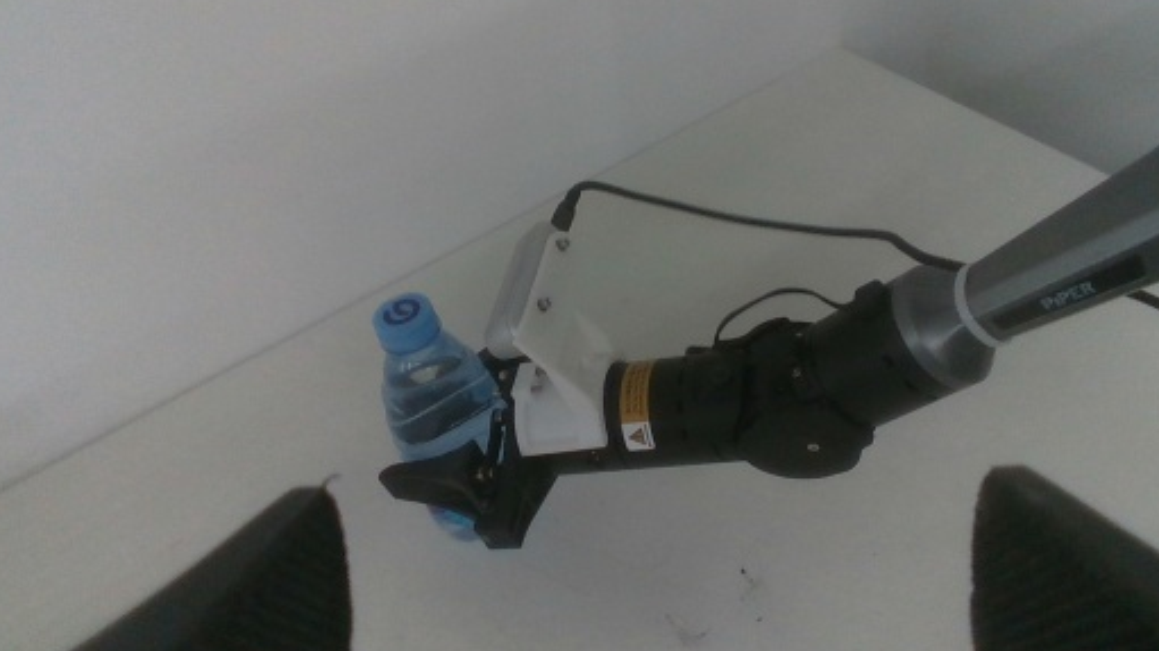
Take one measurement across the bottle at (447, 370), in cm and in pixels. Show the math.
Real size ~ 5.1 cm
Edges: (384, 380), (485, 365)
Apparent size = sqrt((485 - 384)**2 + (380 - 365)**2) = 102 px
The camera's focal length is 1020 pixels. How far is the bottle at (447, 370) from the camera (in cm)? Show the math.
Distance = focal length * real size / apparent size = 1020 * 5.1 / 102 = 51.0 cm
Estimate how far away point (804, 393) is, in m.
0.455
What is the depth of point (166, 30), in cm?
57.4
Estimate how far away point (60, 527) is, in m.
0.645
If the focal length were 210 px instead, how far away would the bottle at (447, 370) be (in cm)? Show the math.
Distance = focal length * real size / apparent size = 210 * 5.1 / 102 = 10.5 cm
